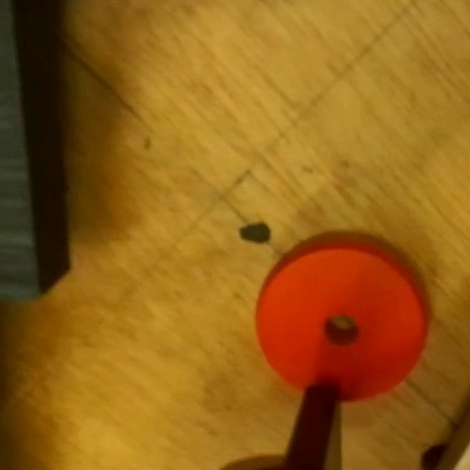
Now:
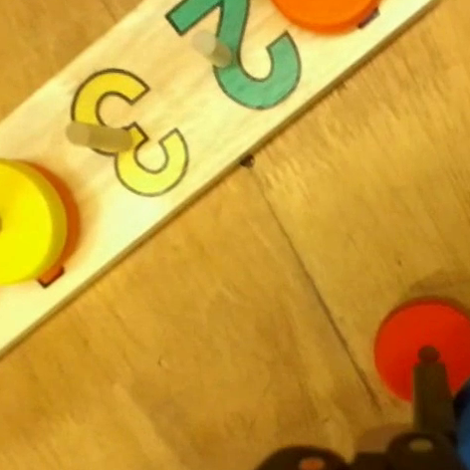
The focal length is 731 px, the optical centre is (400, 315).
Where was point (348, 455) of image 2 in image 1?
on the gripper
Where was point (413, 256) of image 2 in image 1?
out of view
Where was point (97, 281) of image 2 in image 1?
out of view
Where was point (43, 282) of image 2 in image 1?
out of view
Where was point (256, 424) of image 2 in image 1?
out of view
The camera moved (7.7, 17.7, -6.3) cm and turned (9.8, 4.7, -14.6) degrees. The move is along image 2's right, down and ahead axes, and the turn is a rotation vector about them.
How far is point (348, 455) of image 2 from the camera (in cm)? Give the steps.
In image 1: it moves with the camera, so can't triangulate
Depth by eye ≈ 25.9 cm
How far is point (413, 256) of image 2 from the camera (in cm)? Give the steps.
In image 1: out of view, so can't triangulate
Depth by eye ≈ 24.7 cm
